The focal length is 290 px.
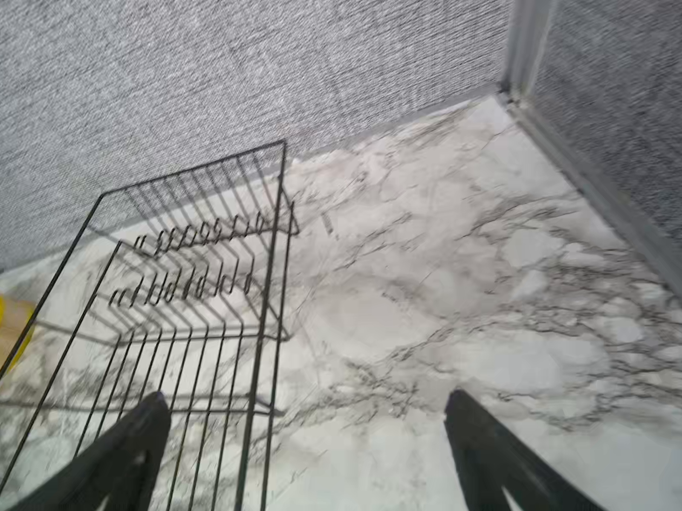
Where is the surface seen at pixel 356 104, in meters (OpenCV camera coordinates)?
(0.024, -0.248, 0.498)

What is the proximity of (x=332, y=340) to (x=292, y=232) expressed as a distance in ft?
0.56

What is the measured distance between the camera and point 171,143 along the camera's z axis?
48.8cm

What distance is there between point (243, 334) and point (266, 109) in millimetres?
354

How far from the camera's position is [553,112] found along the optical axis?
47.0cm

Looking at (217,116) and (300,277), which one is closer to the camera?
(300,277)

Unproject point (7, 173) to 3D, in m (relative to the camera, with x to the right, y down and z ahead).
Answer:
(-0.643, -0.147, 0.467)

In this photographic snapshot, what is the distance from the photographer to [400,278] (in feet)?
1.16

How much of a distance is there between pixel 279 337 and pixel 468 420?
0.886 ft

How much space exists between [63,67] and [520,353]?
68.0 centimetres

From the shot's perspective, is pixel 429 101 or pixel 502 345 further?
pixel 429 101

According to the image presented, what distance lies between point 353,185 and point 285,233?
127 mm

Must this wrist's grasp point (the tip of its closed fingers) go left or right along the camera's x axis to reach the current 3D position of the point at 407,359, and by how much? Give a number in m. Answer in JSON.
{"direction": "right", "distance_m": 0.079}

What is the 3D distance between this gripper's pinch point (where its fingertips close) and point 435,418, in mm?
228

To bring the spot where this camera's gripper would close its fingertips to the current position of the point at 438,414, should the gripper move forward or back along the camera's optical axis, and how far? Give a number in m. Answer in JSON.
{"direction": "forward", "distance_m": 0.185}

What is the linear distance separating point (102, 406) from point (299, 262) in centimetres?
32.5

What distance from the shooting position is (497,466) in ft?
0.26

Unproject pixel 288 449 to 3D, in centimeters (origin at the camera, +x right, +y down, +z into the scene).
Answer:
(-5.5, 18.3, 29.0)

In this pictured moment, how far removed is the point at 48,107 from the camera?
0.40 m

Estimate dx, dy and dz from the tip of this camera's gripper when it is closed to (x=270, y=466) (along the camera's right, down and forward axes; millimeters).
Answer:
(-58, 150, 190)

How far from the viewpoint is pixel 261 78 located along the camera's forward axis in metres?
0.44

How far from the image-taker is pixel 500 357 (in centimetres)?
29.4

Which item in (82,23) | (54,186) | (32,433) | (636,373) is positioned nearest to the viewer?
(636,373)

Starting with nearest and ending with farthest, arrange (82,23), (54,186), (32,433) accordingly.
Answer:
(82,23) < (32,433) < (54,186)

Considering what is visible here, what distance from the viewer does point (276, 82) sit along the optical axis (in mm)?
448

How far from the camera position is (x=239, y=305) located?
388 mm
